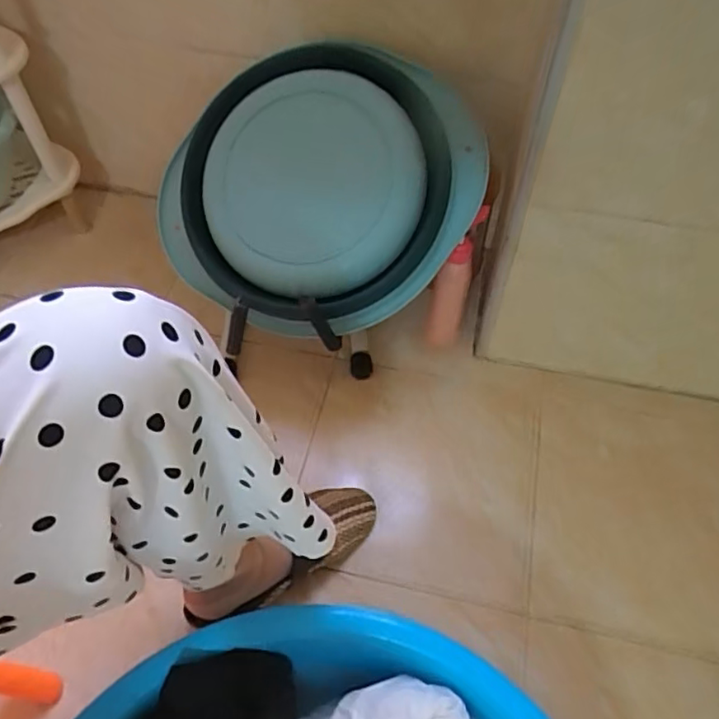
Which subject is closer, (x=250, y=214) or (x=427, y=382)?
(x=250, y=214)

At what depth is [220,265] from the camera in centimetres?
74.4

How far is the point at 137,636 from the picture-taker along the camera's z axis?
27.23 inches

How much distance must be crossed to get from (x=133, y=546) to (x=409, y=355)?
0.530m

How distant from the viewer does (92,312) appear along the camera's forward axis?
0.297m

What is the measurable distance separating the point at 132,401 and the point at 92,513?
0.238ft

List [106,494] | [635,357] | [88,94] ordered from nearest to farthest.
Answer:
[106,494] < [635,357] < [88,94]

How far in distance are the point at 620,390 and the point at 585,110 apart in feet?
1.336

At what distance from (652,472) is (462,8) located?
649mm

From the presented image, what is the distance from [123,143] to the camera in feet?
3.413

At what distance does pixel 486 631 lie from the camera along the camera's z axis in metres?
0.657

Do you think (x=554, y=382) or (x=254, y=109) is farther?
(x=554, y=382)

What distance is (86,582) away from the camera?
351mm

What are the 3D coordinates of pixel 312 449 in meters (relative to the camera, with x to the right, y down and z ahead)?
(-0.064, 0.122, 0.795)

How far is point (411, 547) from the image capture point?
719 mm

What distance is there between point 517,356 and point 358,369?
0.228 meters

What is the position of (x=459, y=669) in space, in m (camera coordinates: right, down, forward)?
(0.084, 0.261, 0.503)

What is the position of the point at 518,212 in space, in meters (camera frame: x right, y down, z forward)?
(0.183, -0.170, 0.681)

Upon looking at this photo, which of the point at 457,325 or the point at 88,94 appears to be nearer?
the point at 457,325

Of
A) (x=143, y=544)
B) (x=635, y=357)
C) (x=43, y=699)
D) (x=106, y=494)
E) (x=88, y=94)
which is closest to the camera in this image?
(x=106, y=494)

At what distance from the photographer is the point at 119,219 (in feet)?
3.432

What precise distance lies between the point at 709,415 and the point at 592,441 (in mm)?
169

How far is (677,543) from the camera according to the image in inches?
28.33
